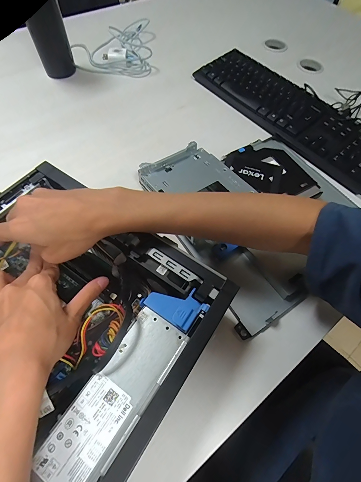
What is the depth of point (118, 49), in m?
0.623
